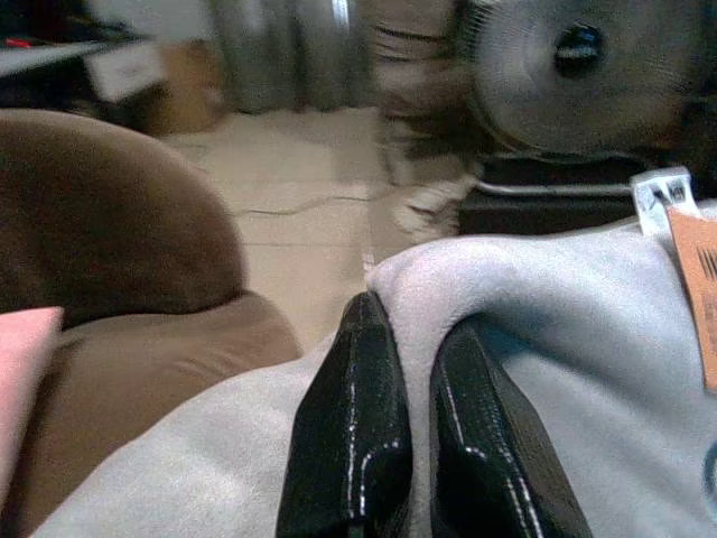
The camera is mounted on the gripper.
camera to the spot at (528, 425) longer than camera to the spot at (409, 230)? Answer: No
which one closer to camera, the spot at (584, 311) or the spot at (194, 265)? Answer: spot at (584, 311)
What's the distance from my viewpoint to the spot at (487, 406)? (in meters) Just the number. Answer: 0.065
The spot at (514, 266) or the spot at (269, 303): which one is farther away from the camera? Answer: spot at (269, 303)
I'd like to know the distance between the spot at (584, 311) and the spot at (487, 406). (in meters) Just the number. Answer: 0.042
